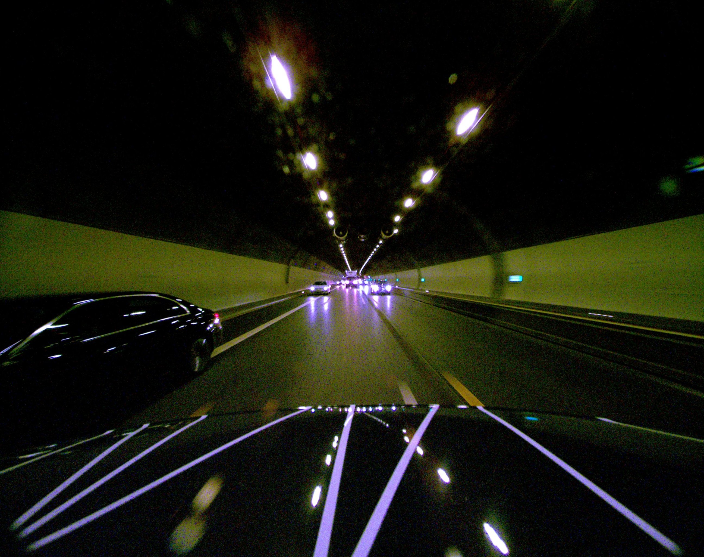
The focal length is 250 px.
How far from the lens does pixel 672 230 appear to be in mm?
7375

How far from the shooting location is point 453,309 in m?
10.8

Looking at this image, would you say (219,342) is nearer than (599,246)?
Yes

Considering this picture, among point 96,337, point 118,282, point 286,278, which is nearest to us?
point 96,337

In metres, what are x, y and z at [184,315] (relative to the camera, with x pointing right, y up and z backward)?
(-2.82, -0.57, -4.12)

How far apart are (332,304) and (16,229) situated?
12.8 meters

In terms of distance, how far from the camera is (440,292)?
2473 centimetres

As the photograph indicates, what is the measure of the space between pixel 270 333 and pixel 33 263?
5.45 meters

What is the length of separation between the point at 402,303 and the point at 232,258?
34.1 feet

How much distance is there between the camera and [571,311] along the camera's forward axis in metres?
9.86

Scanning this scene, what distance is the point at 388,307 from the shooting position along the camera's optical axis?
1383cm

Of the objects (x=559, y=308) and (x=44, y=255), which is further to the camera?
(x=559, y=308)

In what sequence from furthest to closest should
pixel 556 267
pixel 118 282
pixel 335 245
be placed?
pixel 335 245 > pixel 556 267 > pixel 118 282

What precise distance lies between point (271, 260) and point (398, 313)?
42.4 feet

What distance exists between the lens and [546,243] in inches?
476

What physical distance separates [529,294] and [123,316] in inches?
642

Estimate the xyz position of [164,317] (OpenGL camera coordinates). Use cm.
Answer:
(-292, -56, -383)

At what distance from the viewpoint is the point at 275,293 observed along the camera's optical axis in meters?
21.8

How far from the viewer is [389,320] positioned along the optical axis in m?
9.48

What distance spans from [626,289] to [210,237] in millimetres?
16684

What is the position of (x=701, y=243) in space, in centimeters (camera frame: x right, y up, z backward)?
(963, 103, -683)

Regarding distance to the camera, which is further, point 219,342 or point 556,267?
point 556,267

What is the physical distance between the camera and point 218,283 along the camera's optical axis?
42.6ft
